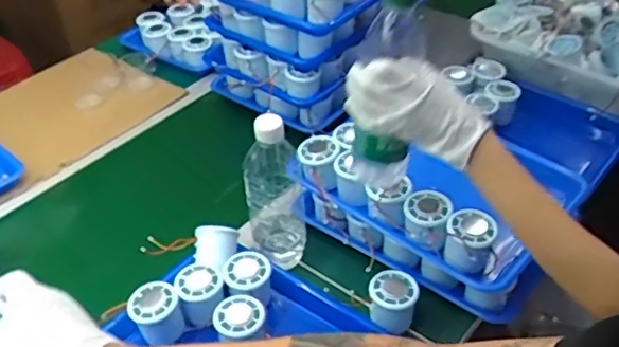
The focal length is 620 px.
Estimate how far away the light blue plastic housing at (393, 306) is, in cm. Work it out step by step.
Edges: (393, 269), (394, 334)
True span ≈ 7.7 cm
Span in the image = sqrt((394 - 393)^2 + (334 - 269)^2) = 65 px
Depth = focal length * true span / span in the image = 620 * 7.7 / 65 = 73.4 cm
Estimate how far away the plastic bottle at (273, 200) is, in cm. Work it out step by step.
Edges: (262, 113), (284, 269)
True span ≈ 19.5 cm
Span in the image = sqrt((284 - 262)^2 + (269 - 113)^2) = 158 px
Depth = focal length * true span / span in the image = 620 * 19.5 / 158 = 76.5 cm
